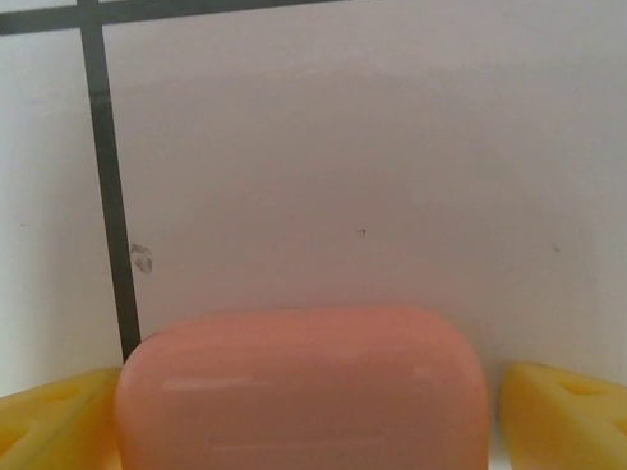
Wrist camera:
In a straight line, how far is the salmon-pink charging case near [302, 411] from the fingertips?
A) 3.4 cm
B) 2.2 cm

B)

